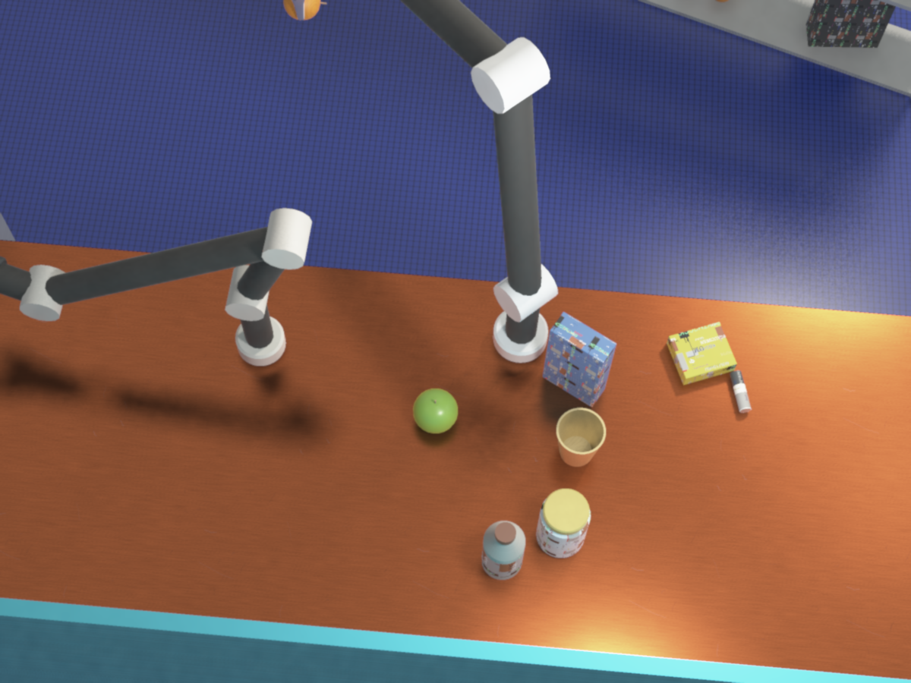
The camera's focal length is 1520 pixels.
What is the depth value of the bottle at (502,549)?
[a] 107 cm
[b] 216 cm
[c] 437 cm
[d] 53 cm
b
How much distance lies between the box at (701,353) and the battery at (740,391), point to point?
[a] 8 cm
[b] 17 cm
a
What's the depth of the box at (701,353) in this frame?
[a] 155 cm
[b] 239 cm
b
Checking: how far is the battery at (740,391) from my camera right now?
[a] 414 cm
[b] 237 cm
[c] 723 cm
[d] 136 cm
b
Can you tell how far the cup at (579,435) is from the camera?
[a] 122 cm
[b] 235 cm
b
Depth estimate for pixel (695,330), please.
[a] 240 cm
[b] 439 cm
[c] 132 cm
a
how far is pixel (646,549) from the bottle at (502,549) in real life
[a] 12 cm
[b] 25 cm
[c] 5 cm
b
